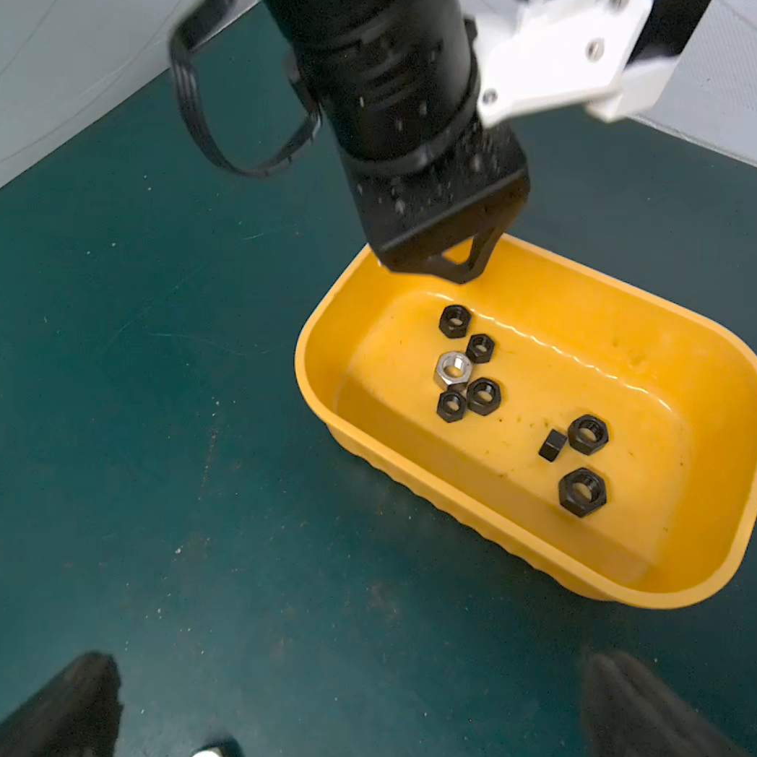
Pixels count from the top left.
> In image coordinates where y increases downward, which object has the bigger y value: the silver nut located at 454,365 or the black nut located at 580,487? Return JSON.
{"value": "the black nut"}
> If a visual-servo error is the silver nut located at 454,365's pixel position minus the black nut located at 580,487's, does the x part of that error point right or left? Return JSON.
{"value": "left"}
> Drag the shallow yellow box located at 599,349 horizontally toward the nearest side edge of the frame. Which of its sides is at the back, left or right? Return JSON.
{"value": "left"}
